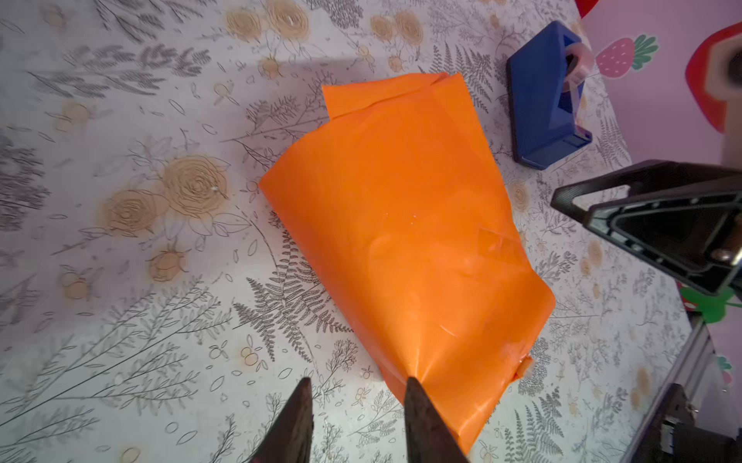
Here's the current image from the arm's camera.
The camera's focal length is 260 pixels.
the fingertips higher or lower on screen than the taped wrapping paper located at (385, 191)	lower
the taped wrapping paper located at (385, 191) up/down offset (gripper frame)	up 43 millimetres
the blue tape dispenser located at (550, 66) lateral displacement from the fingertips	right 227 millimetres
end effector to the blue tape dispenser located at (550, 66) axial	307 millimetres
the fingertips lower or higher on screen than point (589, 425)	higher
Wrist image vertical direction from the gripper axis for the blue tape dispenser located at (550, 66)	up
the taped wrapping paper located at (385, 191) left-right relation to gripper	right
